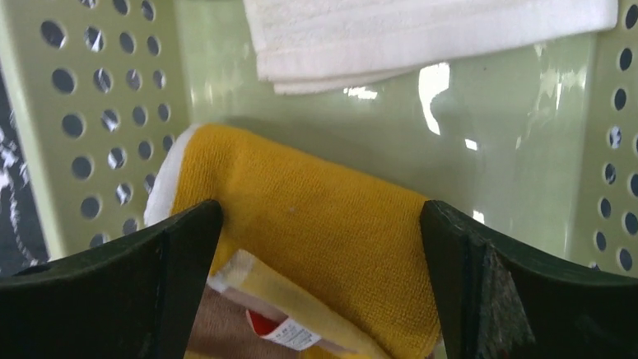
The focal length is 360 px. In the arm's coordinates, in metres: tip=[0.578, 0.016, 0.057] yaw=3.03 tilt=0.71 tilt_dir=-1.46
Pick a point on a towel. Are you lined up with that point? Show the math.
Towel: pixel (323, 222)
Going straight down, the gripper lands at: (319, 206)
Offset right in the image: about 0.003 m
Offset up in the image: about -0.004 m
Image right, in the arm's axes = (cos(yaw), sin(yaw)) = (cos(3.03), sin(3.03)) = (-0.994, 0.111)
Image up, in the arm's axes = (-sin(yaw), cos(yaw)) = (-0.111, -0.994)
Move = offset right * image right + offset up * image up = 0.003 * (-0.994, 0.111) + (-0.004) * (-0.111, -0.994) = (-0.003, 0.004) m
Target = tip + move = (0.578, 0.016) + (-0.003, 0.004) = (0.575, 0.020) m
Distance to move = sqrt((-0.003)^2 + 0.004^2) = 0.005 m
Lined up (within 0.02 m)? 0.005 < 0.02, so yes
